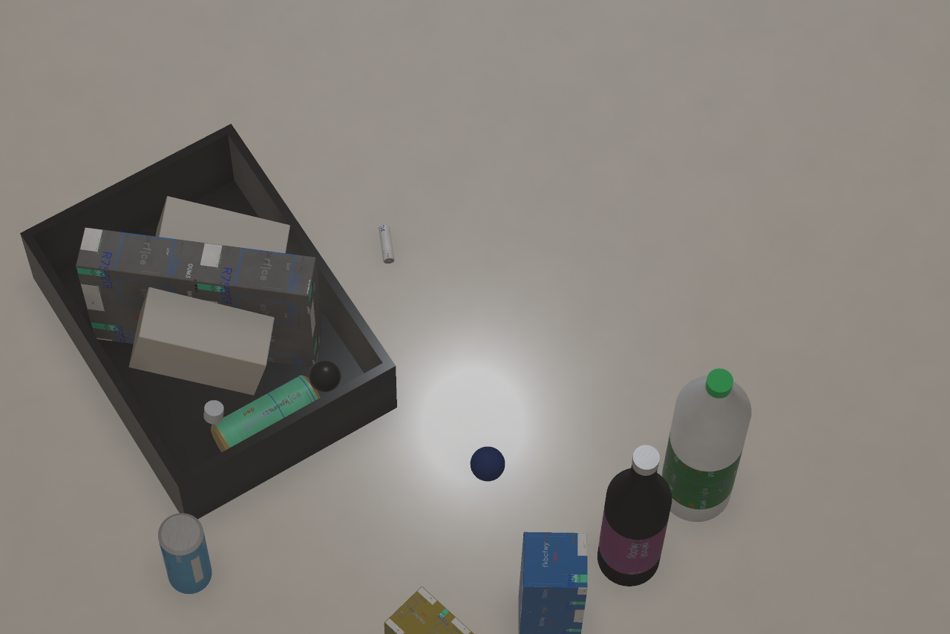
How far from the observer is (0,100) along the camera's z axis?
3428 millimetres

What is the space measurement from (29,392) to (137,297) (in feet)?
0.689

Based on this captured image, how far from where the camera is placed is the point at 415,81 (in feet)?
11.320

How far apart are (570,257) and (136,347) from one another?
23.13 inches

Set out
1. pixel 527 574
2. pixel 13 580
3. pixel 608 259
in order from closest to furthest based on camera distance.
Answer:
pixel 527 574 → pixel 13 580 → pixel 608 259

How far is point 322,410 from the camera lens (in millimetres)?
3112

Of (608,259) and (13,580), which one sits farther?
(608,259)

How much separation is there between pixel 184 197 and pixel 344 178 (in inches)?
8.26

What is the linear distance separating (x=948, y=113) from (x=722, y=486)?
0.677m

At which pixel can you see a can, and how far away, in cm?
(185, 553), 300.2 cm

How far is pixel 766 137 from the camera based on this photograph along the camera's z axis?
3.418 m

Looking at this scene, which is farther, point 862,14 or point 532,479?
point 862,14

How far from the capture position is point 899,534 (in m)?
3.166

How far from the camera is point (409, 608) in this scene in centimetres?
294.4

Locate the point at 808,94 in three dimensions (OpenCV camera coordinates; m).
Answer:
(0.444, -0.296, 3.449)

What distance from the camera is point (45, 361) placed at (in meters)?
3.257

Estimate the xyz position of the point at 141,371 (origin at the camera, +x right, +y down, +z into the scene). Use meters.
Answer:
(-0.418, 0.068, 3.249)

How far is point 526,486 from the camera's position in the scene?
3.188m
